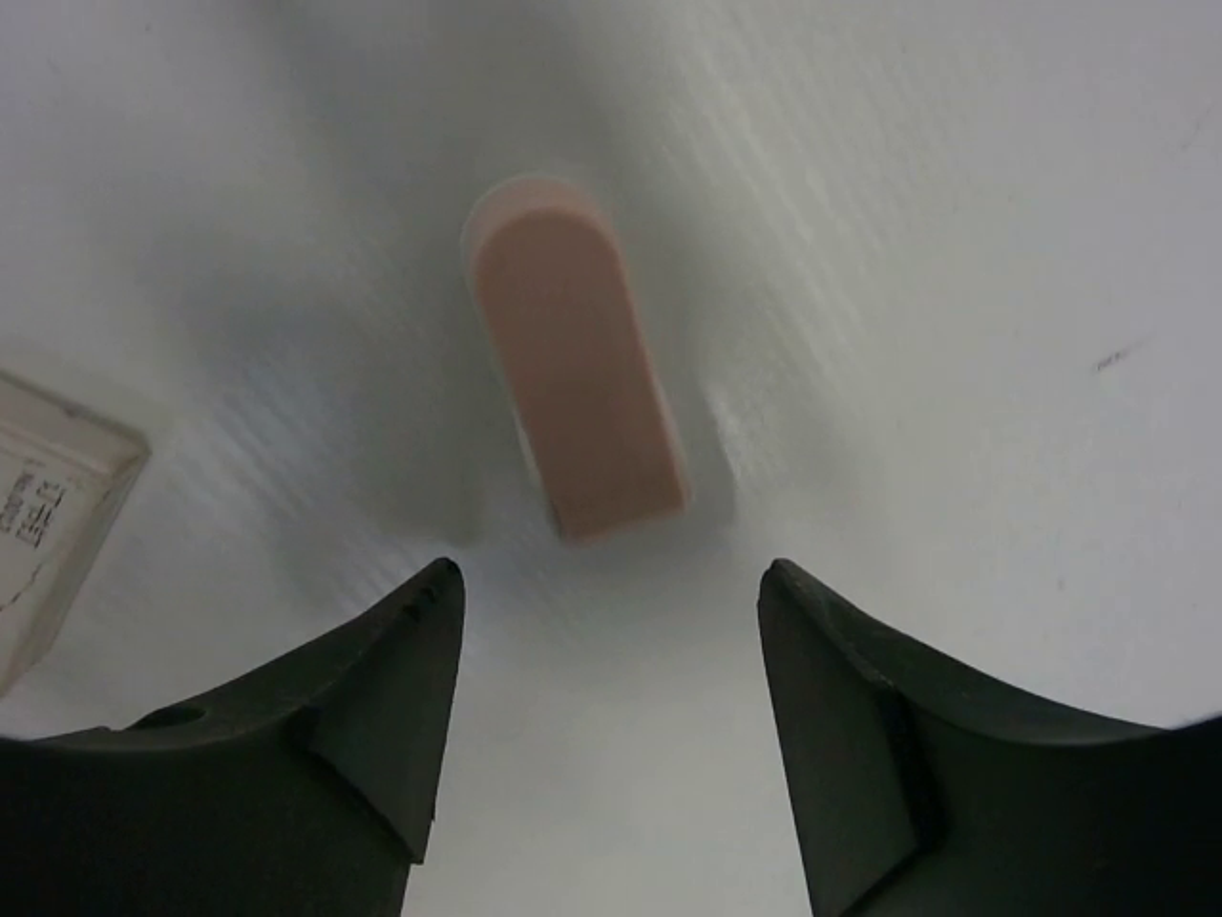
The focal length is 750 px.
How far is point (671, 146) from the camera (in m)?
0.13
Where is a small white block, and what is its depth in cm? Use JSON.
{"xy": [48, 516], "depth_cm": 12.8}
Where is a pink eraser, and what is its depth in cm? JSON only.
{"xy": [575, 371], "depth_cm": 11.1}
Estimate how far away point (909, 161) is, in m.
0.14
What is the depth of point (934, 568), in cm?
17.7
